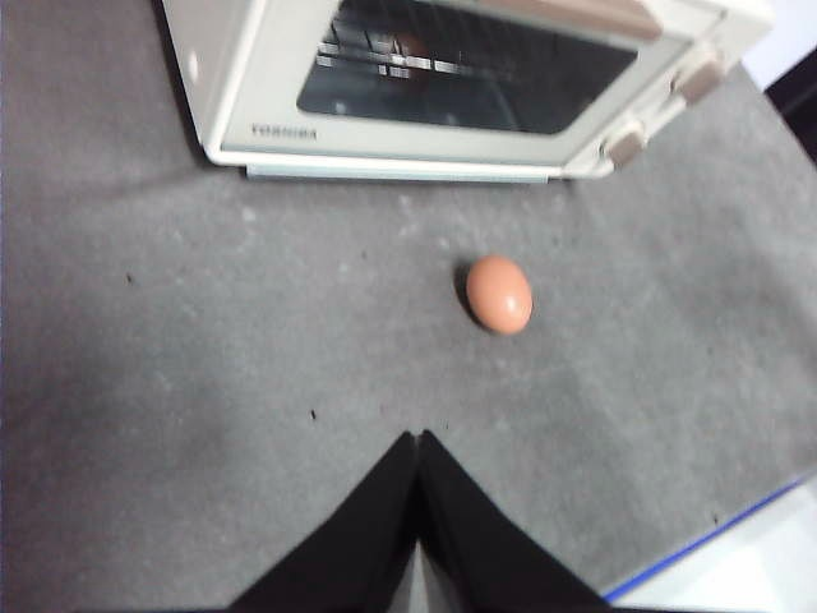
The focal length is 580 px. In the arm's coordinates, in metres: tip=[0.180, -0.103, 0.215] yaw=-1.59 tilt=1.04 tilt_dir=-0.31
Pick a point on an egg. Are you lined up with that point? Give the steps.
Egg: pixel (498, 287)
Spot straight below the gripper: (235, 599)
Offset right in the picture: about 0.144 m
Offset up in the picture: about 0.205 m
Picture right, in the arm's axes = (cos(yaw), sin(yaw)) = (cos(-1.59), sin(-1.59)) = (-0.019, -1.000)
Picture up, in the arm's axes = (-sin(yaw), cos(yaw)) = (1.000, -0.019)
Move = offset right * picture right + offset up * picture up = 0.144 * (-0.019, -1.000) + 0.205 * (1.000, -0.019) = (0.202, -0.148) m
Goal = tip + move = (0.180, -0.103) + (0.202, -0.148) = (0.382, -0.251) m
Distance to move = sqrt(0.202^2 + (-0.148)^2) = 0.250 m
Lined up (within 0.02 m)? 0.250 >= 0.02, so no
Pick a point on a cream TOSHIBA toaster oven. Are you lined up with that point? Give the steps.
Cream TOSHIBA toaster oven: pixel (575, 83)
Spot straight below the gripper: (235, 599)
Offset right in the picture: about 0.151 m
Offset up in the picture: about 0.311 m
Picture right, in the arm's axes = (cos(yaw), sin(yaw)) = (cos(-1.59), sin(-1.59)) = (-0.019, -1.000)
Picture up, in the arm's axes = (-sin(yaw), cos(yaw)) = (1.000, -0.019)
Move = offset right * picture right + offset up * picture up = 0.151 * (-0.019, -1.000) + 0.311 * (1.000, -0.019) = (0.308, -0.157) m
Goal = tip + move = (0.180, -0.103) + (0.308, -0.157) = (0.488, -0.260) m
Distance to move = sqrt(0.308^2 + (-0.157)^2) = 0.346 m
Lined up (within 0.02 m)? 0.346 >= 0.02, so no
